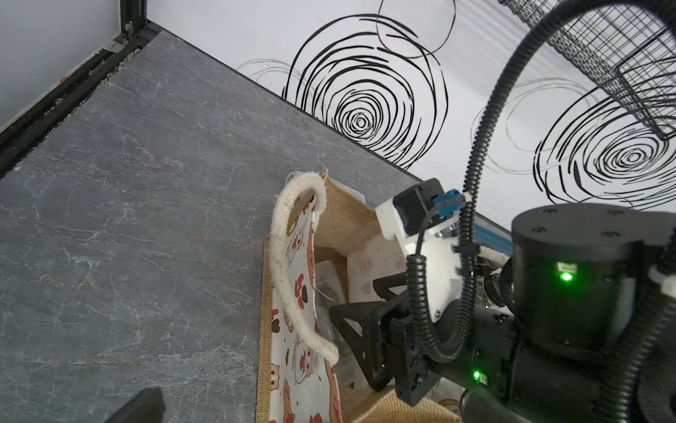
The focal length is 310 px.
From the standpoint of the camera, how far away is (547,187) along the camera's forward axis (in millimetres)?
705

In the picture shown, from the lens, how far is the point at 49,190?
309mm

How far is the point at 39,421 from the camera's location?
0.227m

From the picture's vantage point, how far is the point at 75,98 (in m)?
0.390

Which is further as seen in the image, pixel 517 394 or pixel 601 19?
pixel 601 19

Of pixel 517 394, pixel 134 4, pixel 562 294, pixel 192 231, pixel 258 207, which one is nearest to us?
pixel 562 294

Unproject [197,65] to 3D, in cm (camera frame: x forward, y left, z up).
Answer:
(51.3, 23.6, 22.7)

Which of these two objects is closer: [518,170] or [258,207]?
[258,207]

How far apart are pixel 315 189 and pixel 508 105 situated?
0.515m

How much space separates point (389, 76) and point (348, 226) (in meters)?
0.345

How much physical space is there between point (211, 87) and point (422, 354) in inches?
18.87

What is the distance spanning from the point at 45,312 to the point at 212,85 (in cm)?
37.7

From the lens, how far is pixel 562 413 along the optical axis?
0.561 feet

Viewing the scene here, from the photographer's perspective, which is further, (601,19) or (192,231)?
(601,19)

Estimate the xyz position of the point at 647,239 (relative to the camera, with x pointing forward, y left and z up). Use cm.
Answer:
(14.5, -13.2, -1.1)

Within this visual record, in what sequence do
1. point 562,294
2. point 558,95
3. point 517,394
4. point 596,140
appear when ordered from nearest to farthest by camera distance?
1. point 562,294
2. point 517,394
3. point 558,95
4. point 596,140

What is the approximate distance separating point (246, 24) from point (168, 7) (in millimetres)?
136

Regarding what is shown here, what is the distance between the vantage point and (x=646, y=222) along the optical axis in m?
0.159

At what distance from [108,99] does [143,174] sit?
0.387ft

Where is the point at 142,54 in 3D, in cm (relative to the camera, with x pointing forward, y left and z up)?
(46.3, 30.0, 22.4)

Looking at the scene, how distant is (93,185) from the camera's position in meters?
0.335

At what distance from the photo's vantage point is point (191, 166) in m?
0.412

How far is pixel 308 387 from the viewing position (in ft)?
0.815
